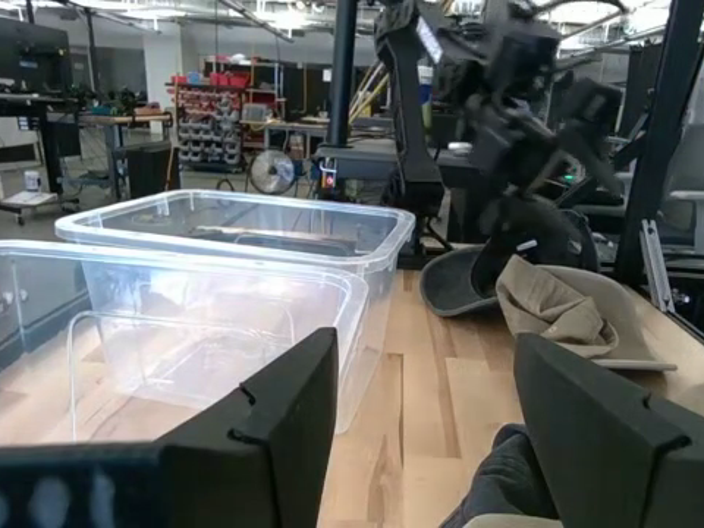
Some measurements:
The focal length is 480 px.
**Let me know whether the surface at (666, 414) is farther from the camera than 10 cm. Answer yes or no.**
No.

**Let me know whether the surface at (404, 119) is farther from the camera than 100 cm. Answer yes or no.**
No.

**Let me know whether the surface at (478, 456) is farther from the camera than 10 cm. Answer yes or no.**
Yes.

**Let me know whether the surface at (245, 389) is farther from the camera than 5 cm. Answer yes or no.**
Yes.

